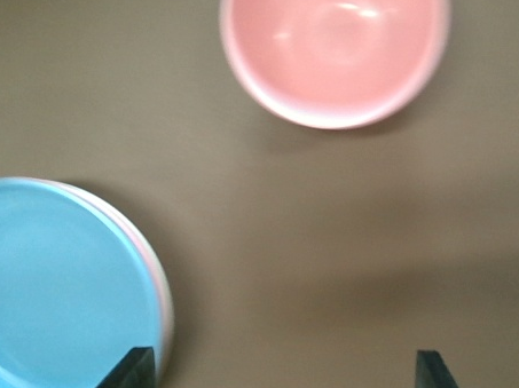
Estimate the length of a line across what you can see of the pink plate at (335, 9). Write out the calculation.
Real size ≈ 14.3 cm
Edge pixels: (220, 26), (448, 26)
Apparent size = 448 - 220 = 228 px
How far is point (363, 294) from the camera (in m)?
0.34
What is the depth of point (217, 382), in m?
0.36
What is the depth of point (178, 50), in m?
0.33
